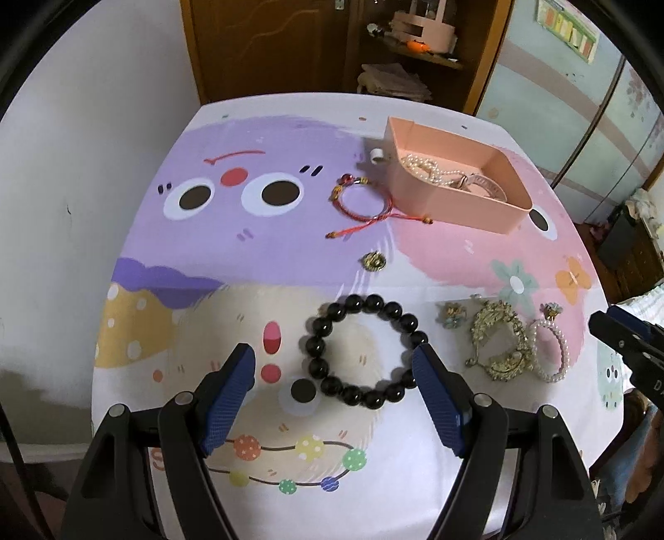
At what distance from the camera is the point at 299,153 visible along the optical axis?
0.289 meters

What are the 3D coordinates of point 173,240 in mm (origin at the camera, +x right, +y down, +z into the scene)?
(-159, -42, 222)

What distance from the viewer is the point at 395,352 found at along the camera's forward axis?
186mm

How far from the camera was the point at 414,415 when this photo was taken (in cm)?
16.4

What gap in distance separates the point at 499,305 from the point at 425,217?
11.6cm

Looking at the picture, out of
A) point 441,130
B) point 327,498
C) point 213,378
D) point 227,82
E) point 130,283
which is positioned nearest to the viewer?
point 213,378

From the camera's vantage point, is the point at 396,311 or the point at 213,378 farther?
the point at 396,311

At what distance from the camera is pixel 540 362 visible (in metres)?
0.182

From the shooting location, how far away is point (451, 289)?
0.699ft

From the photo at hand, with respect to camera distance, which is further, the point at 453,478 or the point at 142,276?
the point at 142,276

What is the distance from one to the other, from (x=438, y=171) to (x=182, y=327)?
12.86 inches

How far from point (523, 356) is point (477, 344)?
53 mm

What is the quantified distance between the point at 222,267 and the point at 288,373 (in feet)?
0.354

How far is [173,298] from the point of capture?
0.639ft

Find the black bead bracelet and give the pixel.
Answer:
(365, 351)

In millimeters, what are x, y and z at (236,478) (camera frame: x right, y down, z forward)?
(-67, 142, 135)

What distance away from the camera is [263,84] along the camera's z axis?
3.633 ft

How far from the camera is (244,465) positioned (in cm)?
14.1
